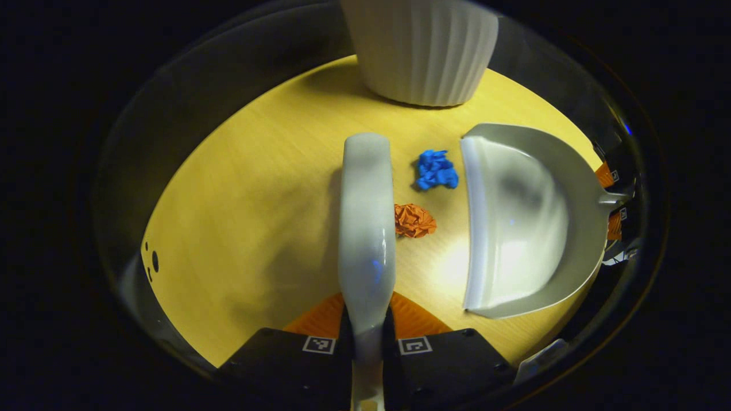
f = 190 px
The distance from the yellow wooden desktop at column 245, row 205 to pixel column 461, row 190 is 25.1 cm.
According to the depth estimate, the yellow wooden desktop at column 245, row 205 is 19.4 cm from the camera.
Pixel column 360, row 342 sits 8.2 cm from the camera.
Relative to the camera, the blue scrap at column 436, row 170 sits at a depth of 16.6 cm.
